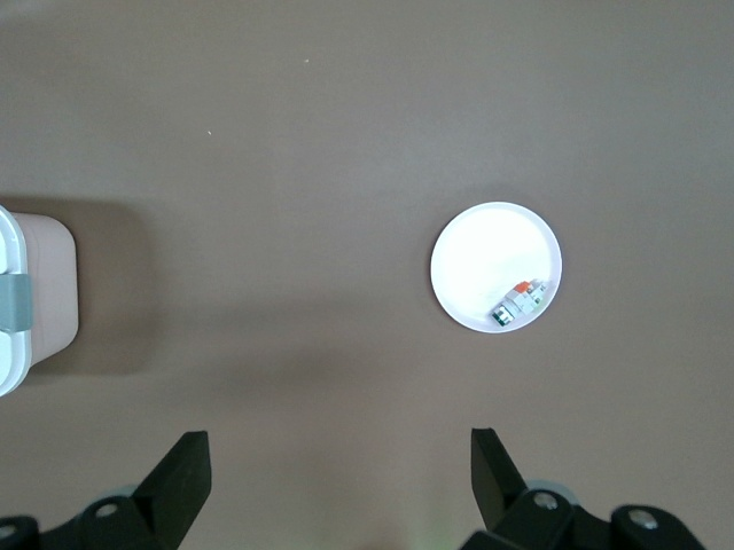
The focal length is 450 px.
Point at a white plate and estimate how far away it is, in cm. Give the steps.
Location: (498, 245)
Endpoints: (431, 267), (561, 267)
Apparent size = 561 - 431 = 130 px
Real size ≈ 18.4 cm
Depth = focal length · real size / apparent size = 450 · 18.4 / 130 = 63.7 cm
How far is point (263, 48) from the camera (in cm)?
60.4
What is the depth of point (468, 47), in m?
0.60
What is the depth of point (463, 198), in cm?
62.8
